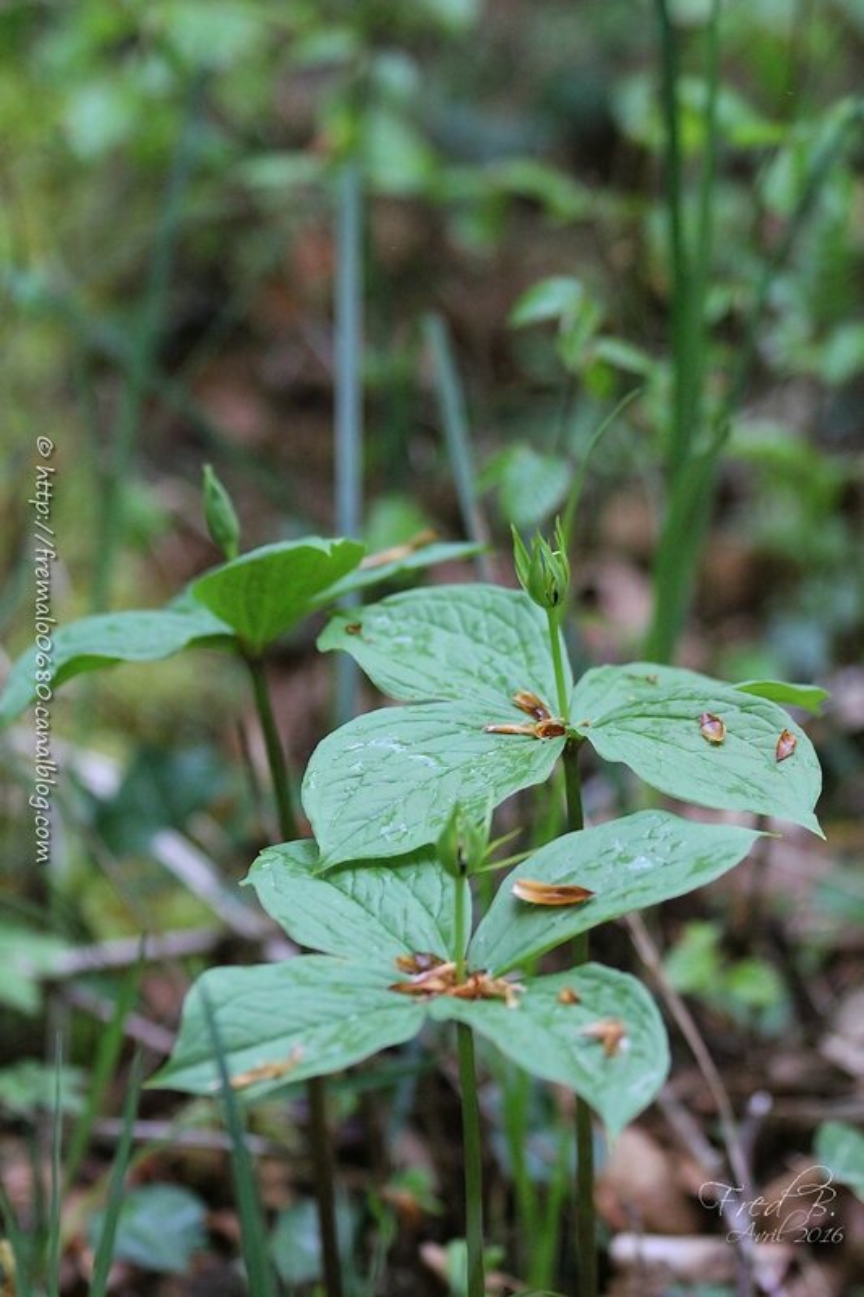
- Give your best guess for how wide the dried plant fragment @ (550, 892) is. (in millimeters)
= 5
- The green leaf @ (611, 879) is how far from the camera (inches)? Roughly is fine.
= 18
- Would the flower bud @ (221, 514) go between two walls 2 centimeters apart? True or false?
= true
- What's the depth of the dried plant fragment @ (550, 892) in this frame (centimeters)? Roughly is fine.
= 45
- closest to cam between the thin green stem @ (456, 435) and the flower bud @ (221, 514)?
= flower bud
